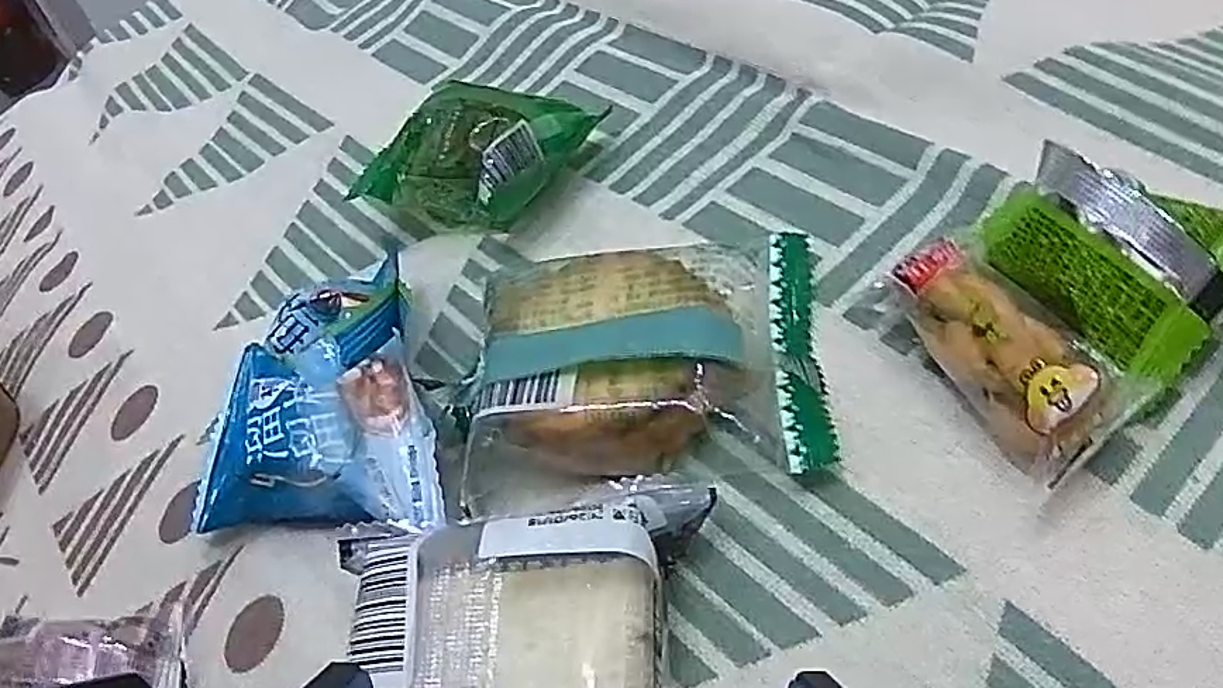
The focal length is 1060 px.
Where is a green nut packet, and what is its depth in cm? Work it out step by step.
Pixel: (476, 155)
Endpoints: (451, 228), (496, 89)
Size in the image = √((496 - 451)² + (228 - 89)²) = 146 px
Actual size ≈ 3.9 cm
Distance from the camera = focal length · actual size / size in the image = 1060 · 3.9 / 146 = 28.3 cm
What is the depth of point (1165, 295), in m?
0.17
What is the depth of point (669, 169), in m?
0.27
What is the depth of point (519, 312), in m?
0.22
